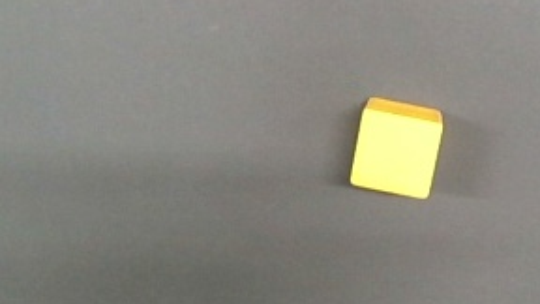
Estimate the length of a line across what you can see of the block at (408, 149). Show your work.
True span ≈ 5.1 cm
Opposite edges: (357, 141), (438, 155)
Span in the image = √((438 − 357)² + (155 − 141)²) = 82 px
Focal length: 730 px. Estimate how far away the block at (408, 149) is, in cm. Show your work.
Distance from the camera = focal length × true span / span in the image = 730 × 5.1 / 82 = 45.4 cm
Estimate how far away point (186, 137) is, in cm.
51.0
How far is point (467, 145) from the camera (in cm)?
50.1
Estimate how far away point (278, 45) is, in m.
0.495
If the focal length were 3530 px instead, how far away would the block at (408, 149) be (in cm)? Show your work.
Distance from the camera = focal length × true span / span in the image = 3530 × 5.1 / 82 = 219.5 cm
